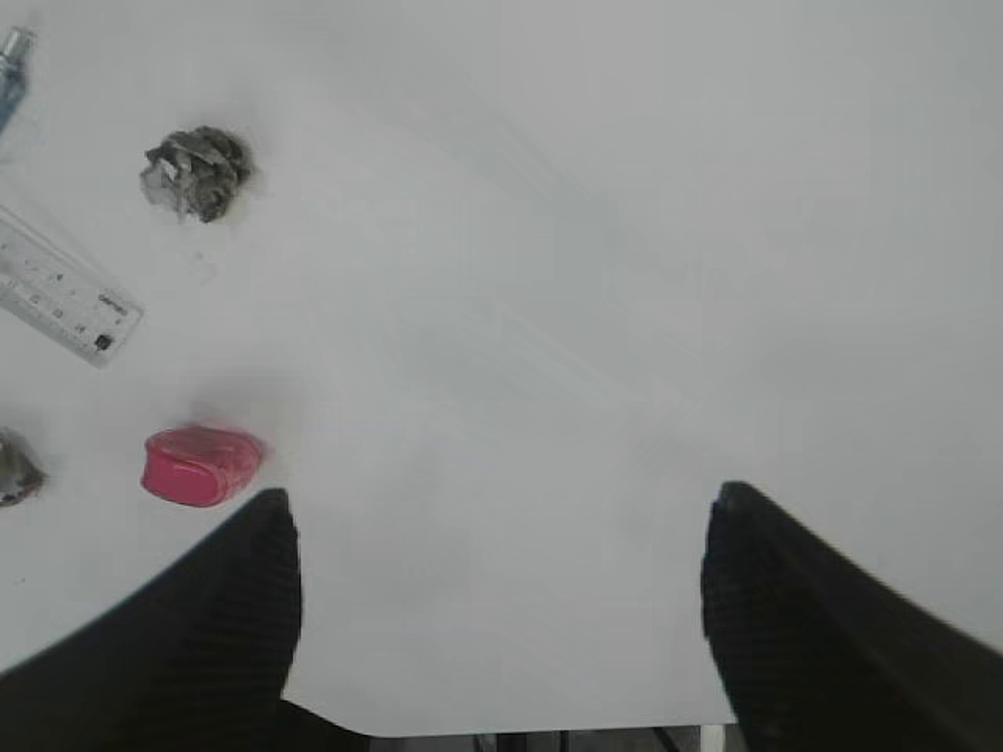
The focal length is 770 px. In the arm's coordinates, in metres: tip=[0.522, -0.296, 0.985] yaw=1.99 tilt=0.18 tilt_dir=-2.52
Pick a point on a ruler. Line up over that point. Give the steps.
Ruler: pixel (57, 296)
Spot straight below the gripper: (506, 290)
Gap right in the image ≈ -0.180 m
Gap up in the image ≈ -0.003 m
Image right, in the arm's axes = (cos(yaw), sin(yaw)) = (cos(1.99), sin(1.99)) = (-0.407, 0.913)
Image up, in the arm's axes = (-sin(yaw), cos(yaw)) = (-0.913, -0.407)
Move = gap right × image right + gap up × image up = -0.180 × (-0.407, 0.913) + (-0.003) × (-0.913, -0.407) = (0.076, -0.163) m
Target = tip + move = (0.522, -0.296) + (0.076, -0.163) = (0.598, -0.459) m
Distance to move = √(0.076² + (-0.163)²) = 0.180 m
Lined up before the move (within 0.02 m)? 0.180 ≥ 0.02, so no
